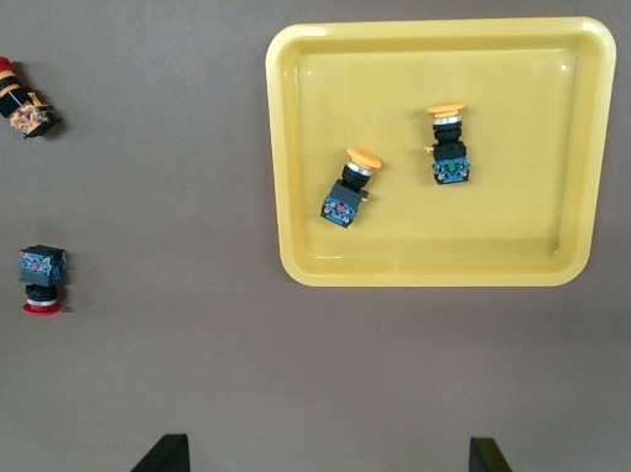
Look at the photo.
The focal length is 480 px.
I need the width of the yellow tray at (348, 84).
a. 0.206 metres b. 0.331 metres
b. 0.331 metres
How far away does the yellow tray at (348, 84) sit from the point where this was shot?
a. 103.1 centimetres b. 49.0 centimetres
b. 49.0 centimetres
